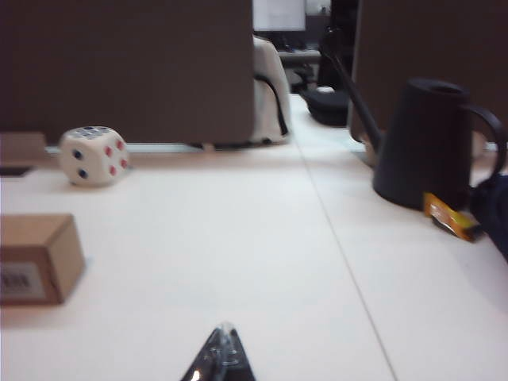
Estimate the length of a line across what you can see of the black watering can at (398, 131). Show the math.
Physical span ≈ 17.7 cm
Endpoints: (373, 186), (423, 79)
Span in pixels = √((423 - 373)² + (186 - 79)²) = 118 px
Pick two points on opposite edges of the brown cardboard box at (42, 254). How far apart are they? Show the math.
Physical span ≈ 8.9 cm
Endpoints: (42, 214), (42, 303)
Span in pixels = 303 - 214 = 89 px
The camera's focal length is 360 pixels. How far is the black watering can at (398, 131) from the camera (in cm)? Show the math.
Distance from the camera = focal length × physical span / span in pixels = 360 × 17.7 / 118 = 54.0 cm
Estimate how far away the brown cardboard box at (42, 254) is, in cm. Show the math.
Distance from the camera = focal length × physical span / span in pixels = 360 × 8.9 / 89 = 36.0 cm
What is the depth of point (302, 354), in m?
0.299
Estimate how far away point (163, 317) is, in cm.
33.7
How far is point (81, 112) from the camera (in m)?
0.724
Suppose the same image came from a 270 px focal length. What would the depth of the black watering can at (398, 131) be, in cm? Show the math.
Distance from the camera = focal length × physical span / span in pixels = 270 × 17.7 / 118 = 40.5 cm
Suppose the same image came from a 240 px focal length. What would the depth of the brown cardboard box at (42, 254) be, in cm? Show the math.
Distance from the camera = focal length × physical span / span in pixels = 240 × 8.9 / 89 = 24.0 cm
